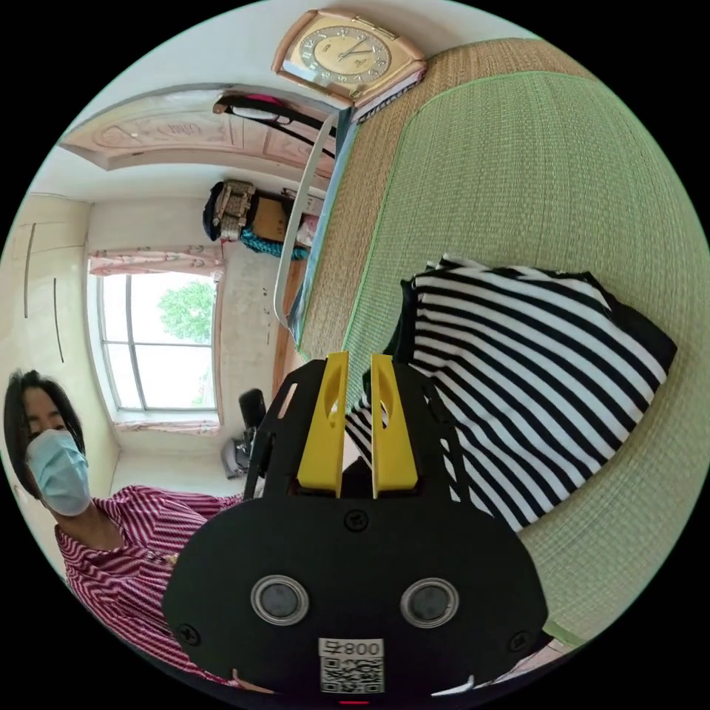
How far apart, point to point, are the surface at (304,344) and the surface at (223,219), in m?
2.065 m
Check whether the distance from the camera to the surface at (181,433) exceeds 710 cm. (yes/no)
no
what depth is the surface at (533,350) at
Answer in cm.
18.3 cm
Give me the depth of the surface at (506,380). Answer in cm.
21.0 cm
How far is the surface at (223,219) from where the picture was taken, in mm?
1634 mm
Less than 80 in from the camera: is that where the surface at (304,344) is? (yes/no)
yes
